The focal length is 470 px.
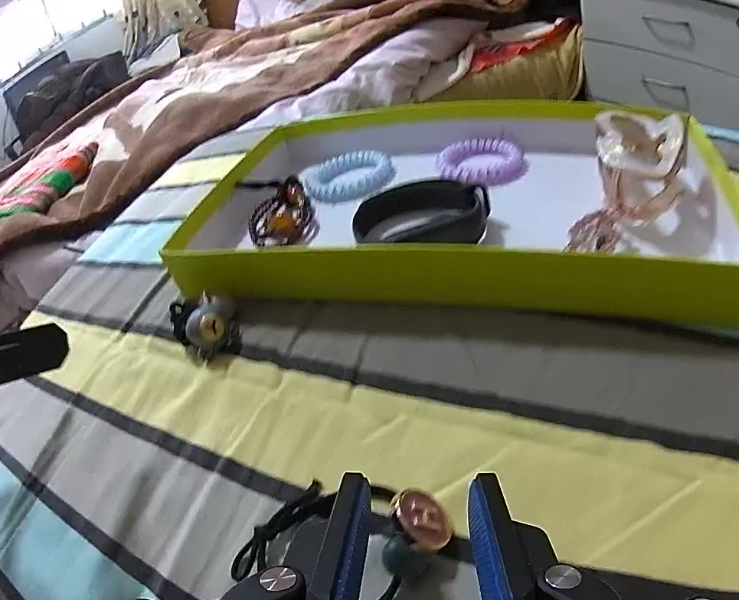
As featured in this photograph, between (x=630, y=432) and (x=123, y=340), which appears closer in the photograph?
(x=630, y=432)

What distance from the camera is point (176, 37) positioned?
2156mm

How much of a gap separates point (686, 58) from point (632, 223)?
0.788 m

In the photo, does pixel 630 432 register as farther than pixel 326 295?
No

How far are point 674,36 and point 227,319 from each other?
92.8cm

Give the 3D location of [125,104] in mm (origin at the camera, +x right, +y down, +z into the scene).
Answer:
(-669, -553, 1088)

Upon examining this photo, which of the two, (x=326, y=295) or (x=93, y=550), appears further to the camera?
(x=326, y=295)

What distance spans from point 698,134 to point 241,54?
1.423 m

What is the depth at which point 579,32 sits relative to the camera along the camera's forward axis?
0.864 meters

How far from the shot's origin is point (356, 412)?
0.546ft

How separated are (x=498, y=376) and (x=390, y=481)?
0.054 meters

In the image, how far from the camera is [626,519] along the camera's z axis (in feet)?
0.366

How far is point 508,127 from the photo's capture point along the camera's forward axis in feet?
0.895

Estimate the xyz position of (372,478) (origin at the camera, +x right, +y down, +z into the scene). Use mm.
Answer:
(0, 58, 145)

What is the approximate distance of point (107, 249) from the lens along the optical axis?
0.341 metres

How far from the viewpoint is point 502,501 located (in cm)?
9.5

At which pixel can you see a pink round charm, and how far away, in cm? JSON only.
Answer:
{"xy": [421, 518], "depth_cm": 12.0}

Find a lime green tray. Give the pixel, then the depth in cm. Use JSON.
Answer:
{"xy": [465, 286], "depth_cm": 18.1}

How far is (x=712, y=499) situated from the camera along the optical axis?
0.106m
